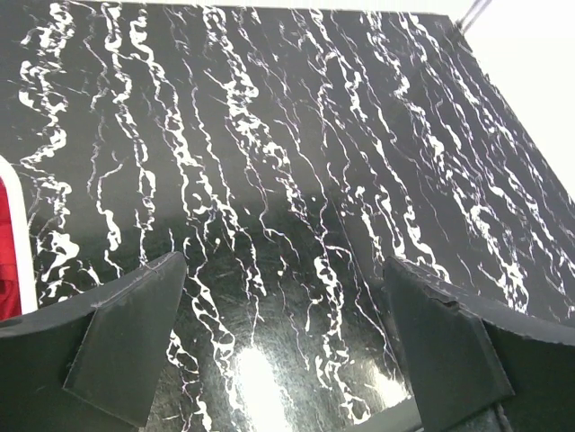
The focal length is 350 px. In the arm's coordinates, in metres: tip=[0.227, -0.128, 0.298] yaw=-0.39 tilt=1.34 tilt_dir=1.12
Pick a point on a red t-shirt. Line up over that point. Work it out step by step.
Red t-shirt: pixel (11, 310)
Spot straight below the gripper: (216, 345)
Error right in the picture ≈ -0.179 m
Error up in the picture ≈ 0.010 m
Picture right, in the arm's axes = (cos(yaw), sin(yaw)) = (cos(-0.39), sin(-0.39)) = (0.925, -0.380)
Picture up, in the arm's axes = (-sin(yaw), cos(yaw)) = (0.380, 0.925)
Move = error right × picture right + error up × picture up = -0.179 × (0.925, -0.380) + 0.010 × (0.380, 0.925) = (-0.162, 0.077) m
Target = tip + move = (0.227, -0.128) + (-0.162, 0.077) = (0.065, -0.051) m
Length of the move = √((-0.162)² + 0.077²) = 0.179 m
Lined up before moving (within 0.02 m)? 0.179 ≥ 0.02, so no
